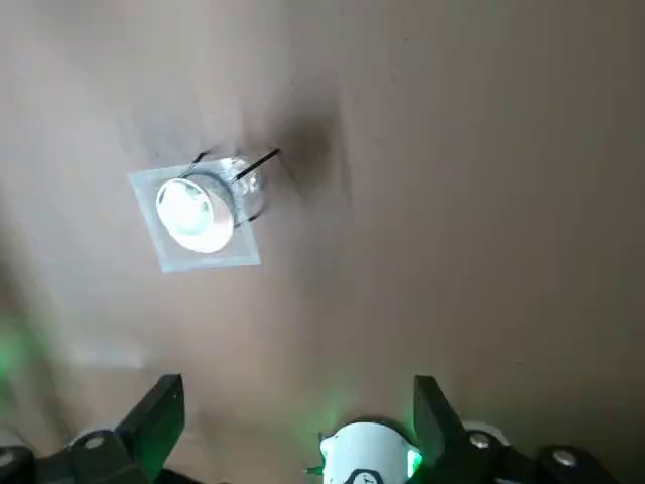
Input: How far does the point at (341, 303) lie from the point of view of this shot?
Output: The camera is 61.4 cm from the point at (341, 303).
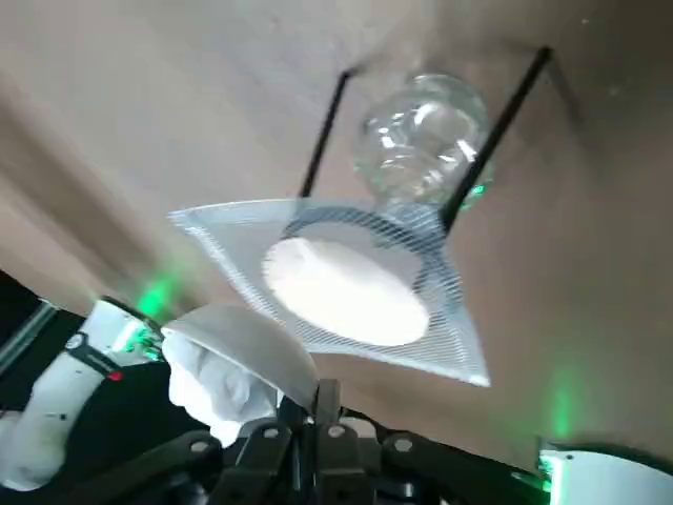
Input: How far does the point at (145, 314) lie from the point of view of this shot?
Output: The camera is 94.2 cm from the point at (145, 314).
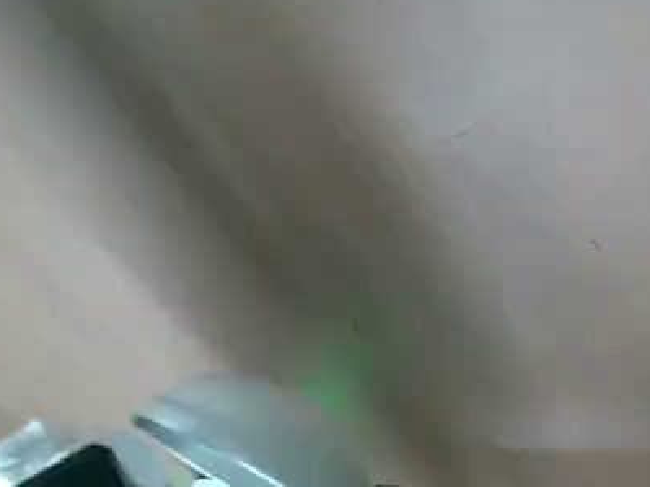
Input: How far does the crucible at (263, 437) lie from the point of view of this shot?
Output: The camera is 13.9 cm from the crucible at (263, 437).
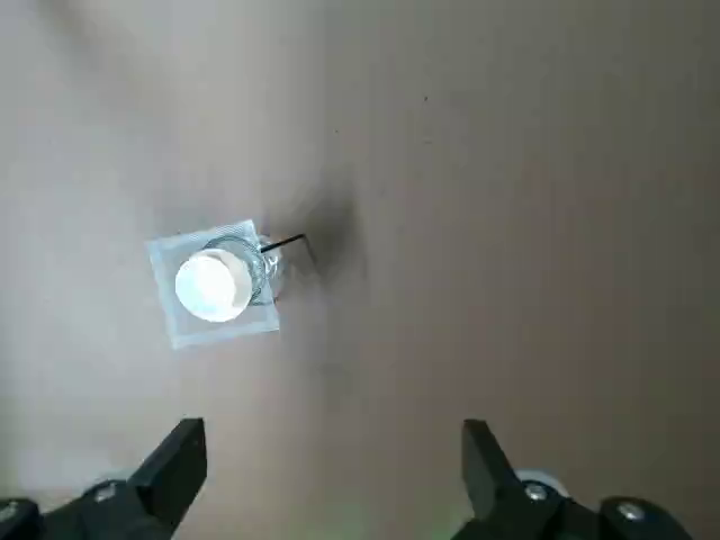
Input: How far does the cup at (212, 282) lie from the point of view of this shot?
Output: The camera is 48.3 cm from the cup at (212, 282).
